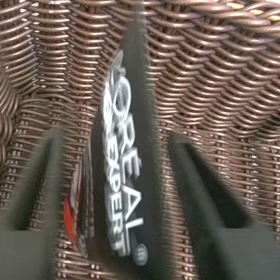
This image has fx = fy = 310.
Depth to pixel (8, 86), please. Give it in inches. ~7.2 in.
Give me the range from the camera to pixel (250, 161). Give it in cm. ~24.4 cm.
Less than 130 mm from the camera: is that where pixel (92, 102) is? No.
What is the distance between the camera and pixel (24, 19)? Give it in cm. ~15.3 cm.
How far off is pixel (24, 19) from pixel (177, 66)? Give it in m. ~0.089 m.
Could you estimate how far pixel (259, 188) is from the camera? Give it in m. ~0.241 m.
